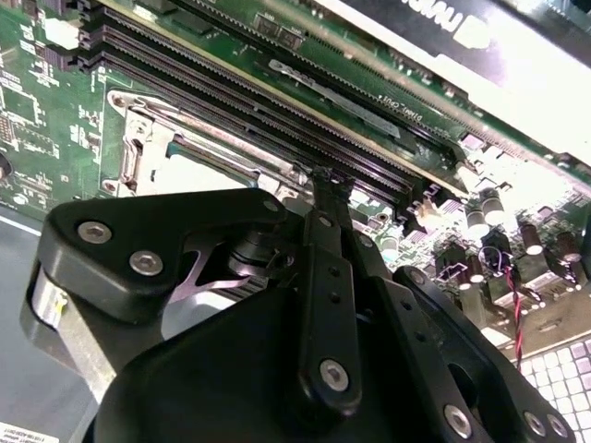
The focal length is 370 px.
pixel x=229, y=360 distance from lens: 2.5 inches.
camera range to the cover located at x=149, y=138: 6.2 inches.
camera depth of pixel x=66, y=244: 2.6 inches.
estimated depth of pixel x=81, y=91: 6.0 inches.
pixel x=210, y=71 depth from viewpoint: 5.4 inches.
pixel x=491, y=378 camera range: 3.4 inches.
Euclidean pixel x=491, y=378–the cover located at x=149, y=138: 5.9 inches.
